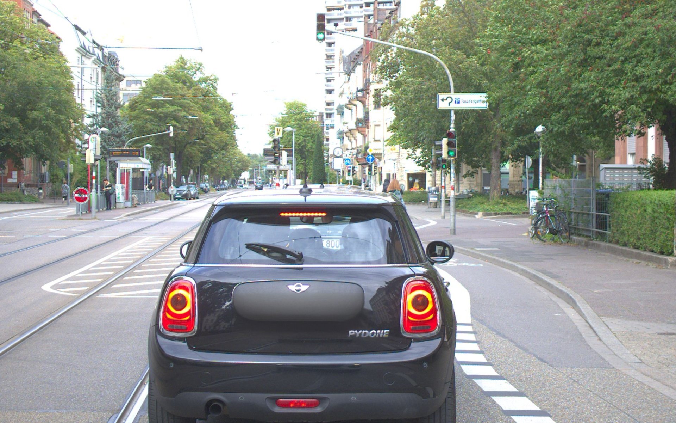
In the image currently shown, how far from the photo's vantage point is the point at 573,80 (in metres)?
21.6

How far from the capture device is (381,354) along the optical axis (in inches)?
244

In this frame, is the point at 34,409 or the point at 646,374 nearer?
the point at 34,409

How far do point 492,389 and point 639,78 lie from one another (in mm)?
12731

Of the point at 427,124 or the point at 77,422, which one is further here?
the point at 427,124

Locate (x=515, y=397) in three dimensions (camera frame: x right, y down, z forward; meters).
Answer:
(1.30, 1.36, 8.71)

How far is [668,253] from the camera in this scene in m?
20.2

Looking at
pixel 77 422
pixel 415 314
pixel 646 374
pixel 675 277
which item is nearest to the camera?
pixel 415 314

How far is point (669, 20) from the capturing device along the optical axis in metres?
20.4

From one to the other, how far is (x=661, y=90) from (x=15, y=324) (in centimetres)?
1205

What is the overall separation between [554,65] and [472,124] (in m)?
37.2

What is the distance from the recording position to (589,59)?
21.4 metres

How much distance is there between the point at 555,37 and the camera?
2305cm

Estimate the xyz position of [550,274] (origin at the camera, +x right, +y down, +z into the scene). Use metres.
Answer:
(3.36, 1.05, 18.87)

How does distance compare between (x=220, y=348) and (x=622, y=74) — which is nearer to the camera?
(x=220, y=348)

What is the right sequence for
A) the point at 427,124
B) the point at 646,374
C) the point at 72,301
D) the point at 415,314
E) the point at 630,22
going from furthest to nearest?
the point at 427,124 > the point at 630,22 > the point at 72,301 > the point at 646,374 > the point at 415,314

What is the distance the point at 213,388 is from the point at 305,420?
22.7 inches

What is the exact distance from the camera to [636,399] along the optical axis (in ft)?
28.6

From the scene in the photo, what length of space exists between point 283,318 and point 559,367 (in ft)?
14.7

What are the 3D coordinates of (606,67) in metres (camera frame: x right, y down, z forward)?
(4.71, -2.41, 20.99)

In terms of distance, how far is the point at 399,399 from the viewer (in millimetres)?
6152

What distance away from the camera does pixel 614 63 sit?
20819mm

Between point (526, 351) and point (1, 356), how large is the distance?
4723 millimetres
